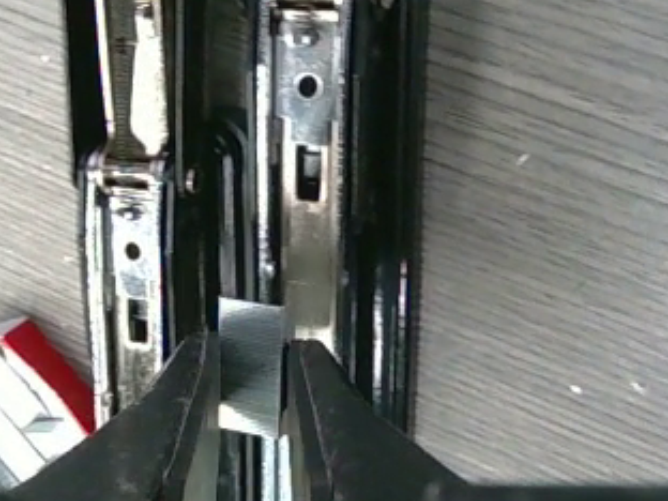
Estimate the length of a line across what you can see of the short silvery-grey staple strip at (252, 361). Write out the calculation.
Real size: about 2.3 cm
Opposite edges: (252, 302), (252, 435)
Size in pixels = 435 - 302 = 133 px
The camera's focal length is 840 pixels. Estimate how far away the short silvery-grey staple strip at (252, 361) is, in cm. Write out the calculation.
Depth = focal length * real size / size in pixels = 840 * 2.3 / 133 = 14.5 cm
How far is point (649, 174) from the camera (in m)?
0.156
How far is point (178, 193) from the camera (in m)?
0.166
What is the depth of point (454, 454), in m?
0.193
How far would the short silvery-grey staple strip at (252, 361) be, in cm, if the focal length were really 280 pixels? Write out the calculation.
Depth = focal length * real size / size in pixels = 280 * 2.3 / 133 = 4.8 cm
